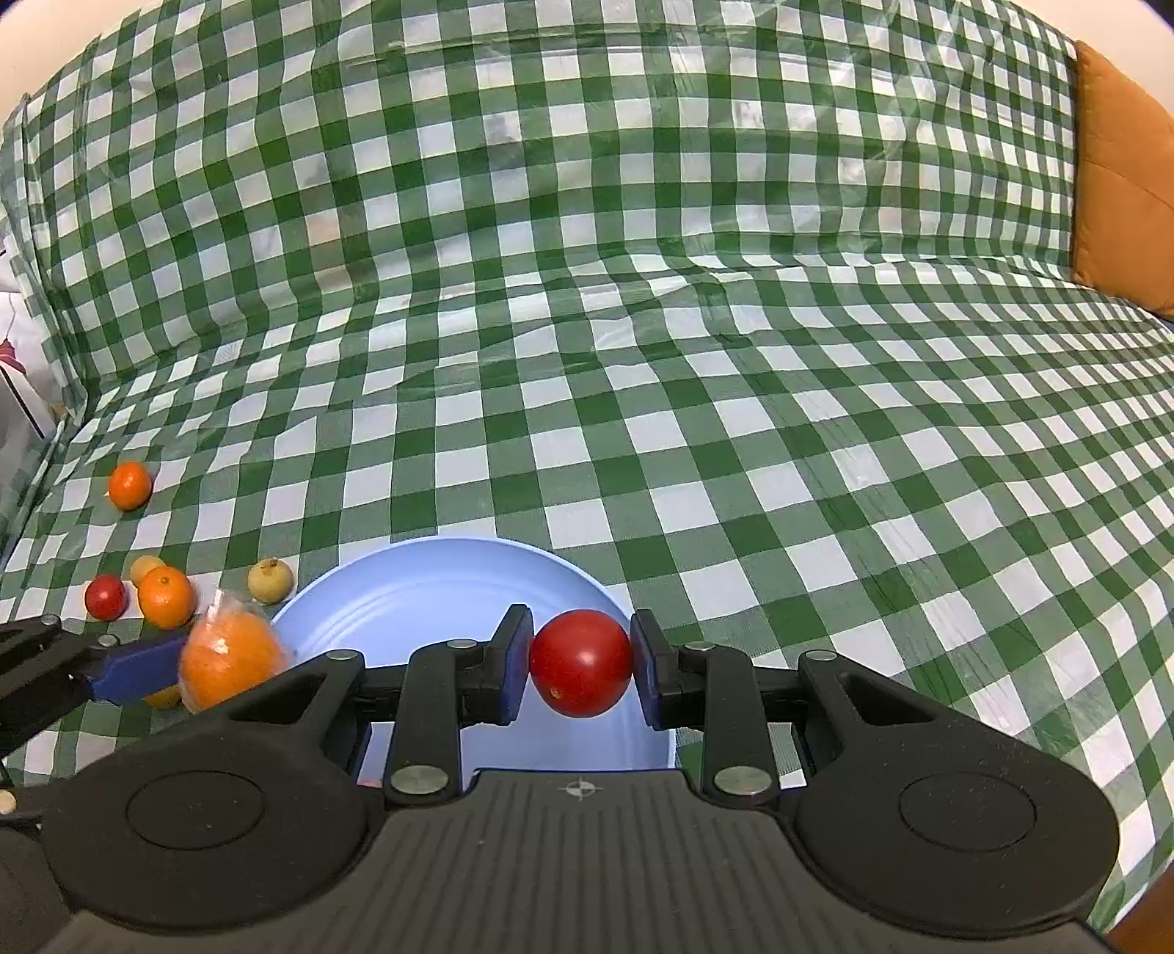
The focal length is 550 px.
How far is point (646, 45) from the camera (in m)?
0.394
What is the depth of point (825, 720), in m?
0.070
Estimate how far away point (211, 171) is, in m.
0.369
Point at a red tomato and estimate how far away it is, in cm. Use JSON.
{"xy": [582, 663], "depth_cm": 12.7}
